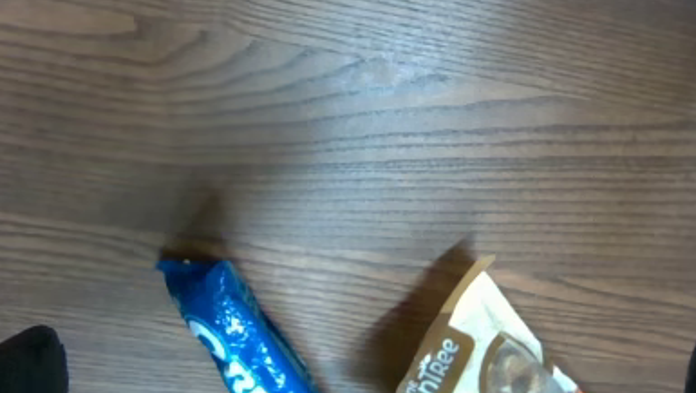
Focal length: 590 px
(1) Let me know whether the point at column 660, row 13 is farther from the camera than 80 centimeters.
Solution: No
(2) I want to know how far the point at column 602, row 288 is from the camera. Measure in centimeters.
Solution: Roughly 40.7 centimeters.
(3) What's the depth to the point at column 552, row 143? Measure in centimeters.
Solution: I'd say 38.2 centimeters.
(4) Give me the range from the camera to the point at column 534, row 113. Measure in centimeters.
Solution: Estimated at 37.6 centimeters.
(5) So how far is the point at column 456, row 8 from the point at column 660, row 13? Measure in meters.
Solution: Best guess: 0.142 meters.
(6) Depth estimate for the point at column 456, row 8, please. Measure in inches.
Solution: That's 14.0 inches.
